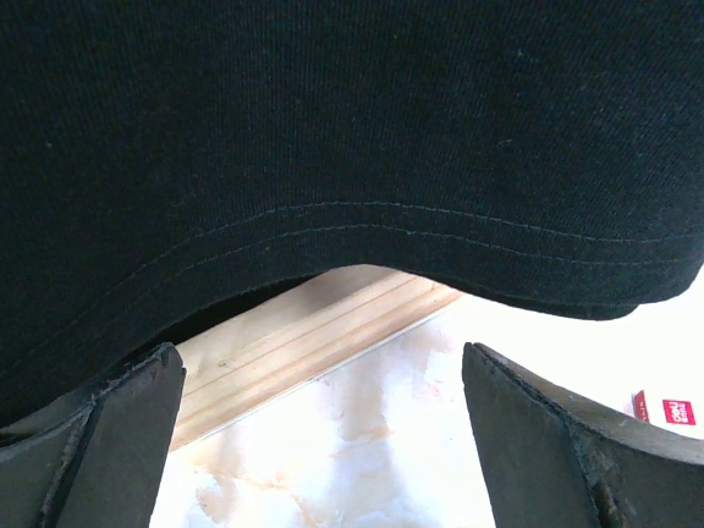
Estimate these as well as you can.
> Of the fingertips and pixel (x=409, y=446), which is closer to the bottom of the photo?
Pixel (x=409, y=446)
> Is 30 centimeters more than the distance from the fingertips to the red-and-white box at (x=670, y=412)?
Yes
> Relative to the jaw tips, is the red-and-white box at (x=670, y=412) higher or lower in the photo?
Lower
